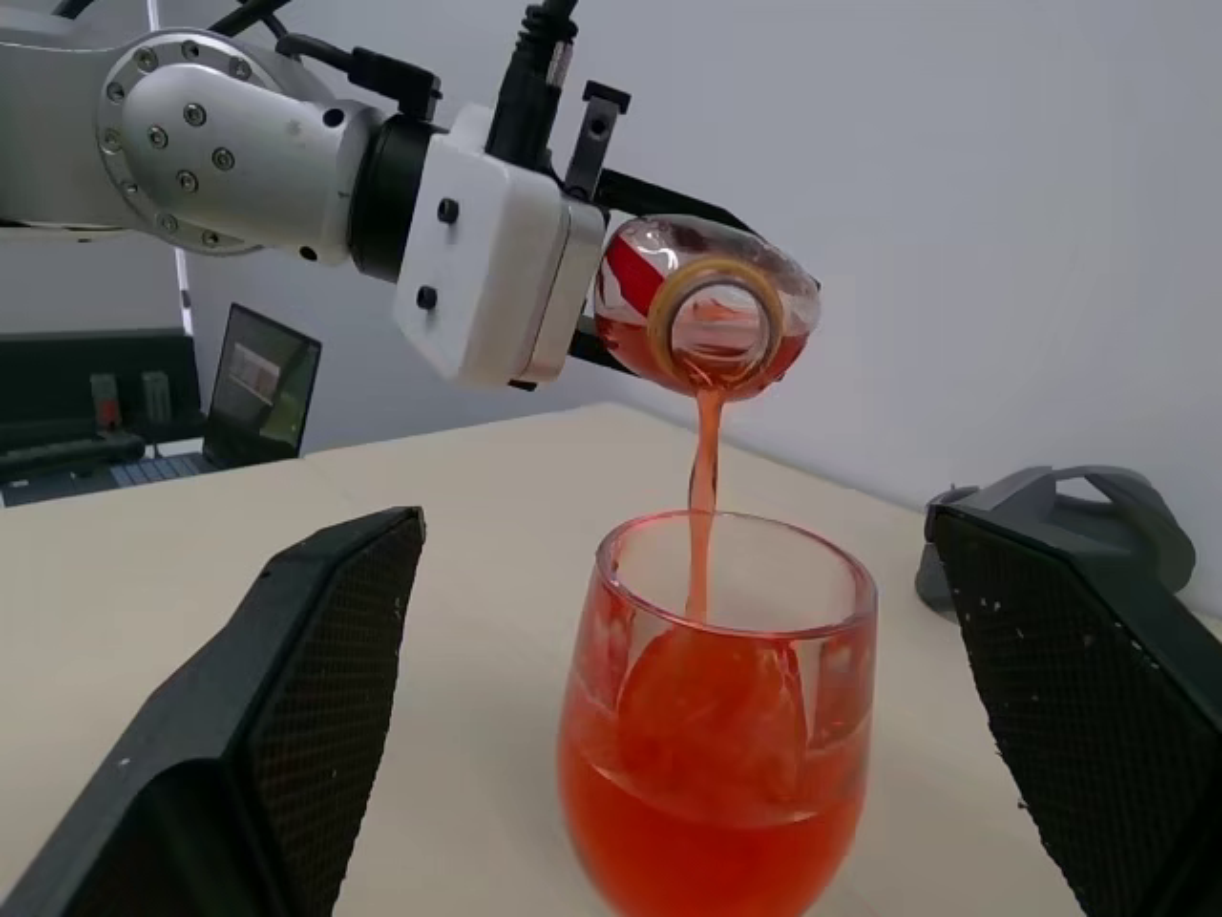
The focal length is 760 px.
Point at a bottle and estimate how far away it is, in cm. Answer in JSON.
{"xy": [701, 306], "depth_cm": 18.8}
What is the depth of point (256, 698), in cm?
6.0
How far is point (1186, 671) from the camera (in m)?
0.061
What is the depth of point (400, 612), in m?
0.091
